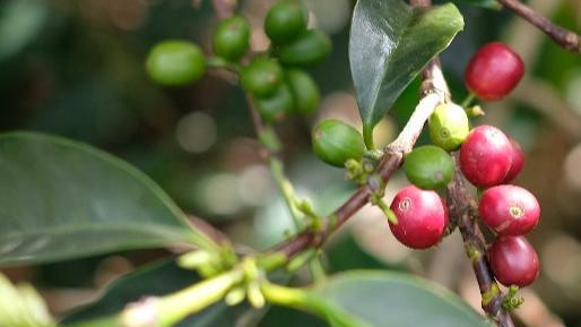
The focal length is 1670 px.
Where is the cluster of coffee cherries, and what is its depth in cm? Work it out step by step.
Pixel: (478, 169)
Opposite edges: (474, 56), (501, 282)
Size in pixels = sqrt((501 - 474)^2 + (282 - 56)^2) = 228 px
Physical size ≈ 4.7 cm
Depth = focal length * physical size / size in pixels = 1670 * 4.7 / 228 = 34.4 cm
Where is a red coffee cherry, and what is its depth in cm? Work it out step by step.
Pixel: (418, 217)
Opposite edges: (413, 186), (423, 248)
Size in pixels = sqrt((423 - 413)^2 + (248 - 186)^2) = 63 px
Physical size ≈ 1.3 cm
Depth = focal length * physical size / size in pixels = 1670 * 1.3 / 63 = 34.5 cm
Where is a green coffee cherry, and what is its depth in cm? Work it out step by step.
Pixel: (175, 63)
Opposite edges: (147, 65), (206, 61)
Size in pixels = sqrt((206 - 147)^2 + (65 - 61)^2) = 59 px
Physical size ≈ 1.5 cm
Depth = focal length * physical size / size in pixels = 1670 * 1.5 / 59 = 42.5 cm
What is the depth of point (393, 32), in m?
0.36
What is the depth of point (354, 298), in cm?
29.1
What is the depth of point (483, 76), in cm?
38.9
